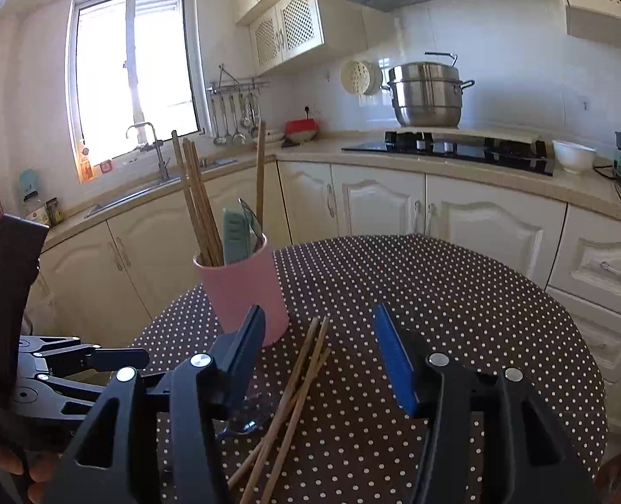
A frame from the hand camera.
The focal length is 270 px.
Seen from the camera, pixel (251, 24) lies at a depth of 1.319 m.
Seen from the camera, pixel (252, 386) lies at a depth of 0.229 m.
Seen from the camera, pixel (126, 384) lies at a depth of 0.059 m.
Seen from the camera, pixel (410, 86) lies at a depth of 0.748 m.
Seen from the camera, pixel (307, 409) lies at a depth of 0.203 m.
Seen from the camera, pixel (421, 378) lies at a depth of 0.072 m.
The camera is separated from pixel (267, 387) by 0.226 m.
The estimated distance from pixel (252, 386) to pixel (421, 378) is 0.202 m.
